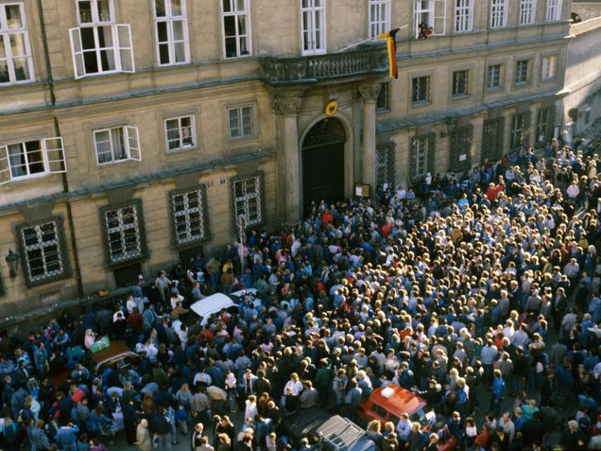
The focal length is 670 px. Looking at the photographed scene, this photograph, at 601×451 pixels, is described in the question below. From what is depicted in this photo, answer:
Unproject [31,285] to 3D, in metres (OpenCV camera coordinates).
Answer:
(-9.37, 2.08, 23.37)

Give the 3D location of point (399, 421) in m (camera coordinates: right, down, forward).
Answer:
(2.41, 4.77, 16.39)

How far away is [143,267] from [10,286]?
4.94m

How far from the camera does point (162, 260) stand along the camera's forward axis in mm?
26446

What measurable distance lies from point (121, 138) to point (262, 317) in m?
9.04

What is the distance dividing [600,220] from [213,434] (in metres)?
18.8

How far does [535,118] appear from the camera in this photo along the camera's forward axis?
4031 cm

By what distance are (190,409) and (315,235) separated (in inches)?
390

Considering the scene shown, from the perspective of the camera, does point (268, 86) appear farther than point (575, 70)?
No

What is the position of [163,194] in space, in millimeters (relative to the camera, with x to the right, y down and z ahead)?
(-5290, -1200, 25806)

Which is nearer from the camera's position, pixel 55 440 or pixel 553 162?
pixel 55 440

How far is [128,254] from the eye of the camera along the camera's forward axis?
25.5 meters

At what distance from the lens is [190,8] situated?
82.4ft

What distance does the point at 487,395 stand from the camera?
19.4m

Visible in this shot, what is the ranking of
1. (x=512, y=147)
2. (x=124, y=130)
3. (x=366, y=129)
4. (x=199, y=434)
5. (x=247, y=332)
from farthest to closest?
(x=512, y=147) > (x=366, y=129) > (x=124, y=130) > (x=247, y=332) > (x=199, y=434)

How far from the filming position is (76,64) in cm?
2273

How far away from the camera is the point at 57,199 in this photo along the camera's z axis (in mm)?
23246

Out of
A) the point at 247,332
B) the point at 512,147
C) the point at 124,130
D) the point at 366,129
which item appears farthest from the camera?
the point at 512,147

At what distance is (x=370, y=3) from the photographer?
99.6 ft

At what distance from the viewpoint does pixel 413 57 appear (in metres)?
32.6

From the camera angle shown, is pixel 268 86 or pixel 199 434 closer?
pixel 199 434

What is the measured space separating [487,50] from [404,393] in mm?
24113

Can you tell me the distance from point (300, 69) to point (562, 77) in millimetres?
21545
